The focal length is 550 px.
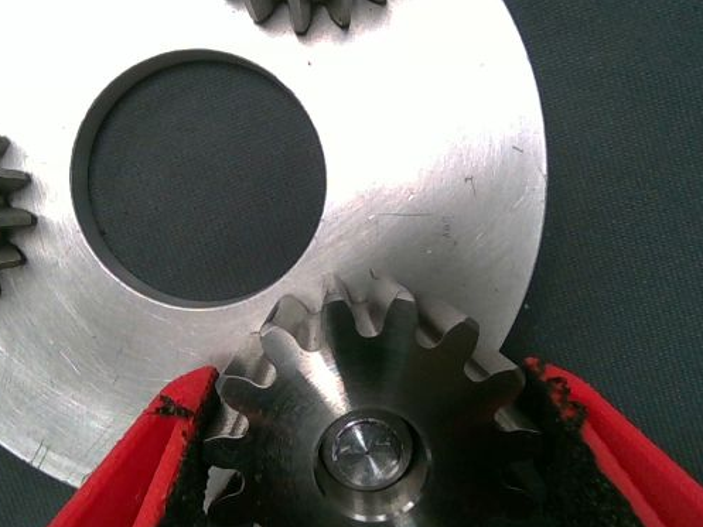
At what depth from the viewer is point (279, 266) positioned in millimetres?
113

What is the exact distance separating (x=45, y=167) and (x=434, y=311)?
80 mm

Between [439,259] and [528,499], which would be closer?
[528,499]

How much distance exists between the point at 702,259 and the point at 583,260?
2.6cm

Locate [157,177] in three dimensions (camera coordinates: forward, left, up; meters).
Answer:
(0.111, 0.041, 0.018)

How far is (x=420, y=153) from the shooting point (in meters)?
0.106

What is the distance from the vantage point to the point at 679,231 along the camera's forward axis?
0.117 metres

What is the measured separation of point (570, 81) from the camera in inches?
4.47

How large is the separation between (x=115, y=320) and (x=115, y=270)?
10 mm

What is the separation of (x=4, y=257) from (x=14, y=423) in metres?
0.036

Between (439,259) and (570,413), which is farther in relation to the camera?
(439,259)

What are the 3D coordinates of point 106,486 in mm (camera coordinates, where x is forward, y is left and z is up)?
(66, 30, -28)

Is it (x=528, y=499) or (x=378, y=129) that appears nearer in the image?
(x=528, y=499)

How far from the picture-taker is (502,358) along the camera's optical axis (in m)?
0.085

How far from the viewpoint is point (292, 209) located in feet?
0.367

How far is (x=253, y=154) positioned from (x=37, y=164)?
0.043 meters

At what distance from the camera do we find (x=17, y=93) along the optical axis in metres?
0.102

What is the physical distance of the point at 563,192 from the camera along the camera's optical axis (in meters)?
0.115

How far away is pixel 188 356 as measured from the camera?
0.109 metres

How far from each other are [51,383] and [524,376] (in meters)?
0.091

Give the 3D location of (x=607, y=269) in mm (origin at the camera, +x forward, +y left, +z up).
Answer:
(117, -54, -1)
